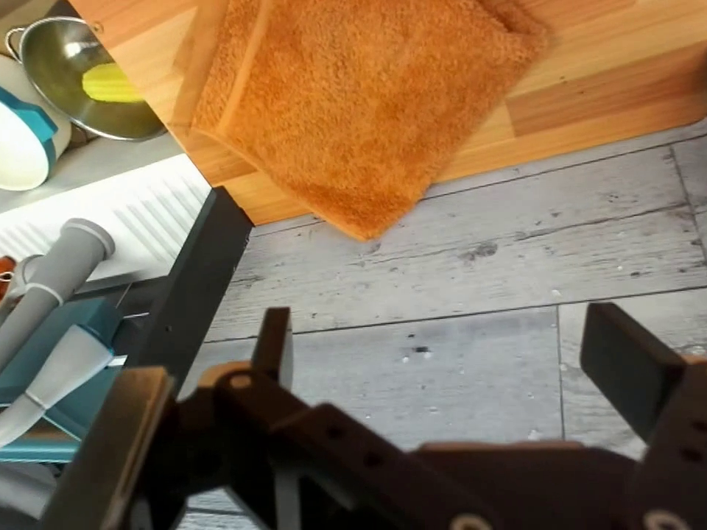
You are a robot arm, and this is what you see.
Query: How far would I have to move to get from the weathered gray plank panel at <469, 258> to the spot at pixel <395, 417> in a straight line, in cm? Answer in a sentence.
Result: A string stretched from the weathered gray plank panel at <469, 258> to the spot at pixel <395, 417> would measure 10.4 cm.
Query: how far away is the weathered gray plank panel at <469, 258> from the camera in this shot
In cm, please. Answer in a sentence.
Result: Measured from the camera, the weathered gray plank panel at <469, 258> is 31.6 cm away.
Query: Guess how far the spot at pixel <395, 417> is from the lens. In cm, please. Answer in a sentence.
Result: Seen from the camera, the spot at pixel <395, 417> lies at a depth of 26.9 cm.
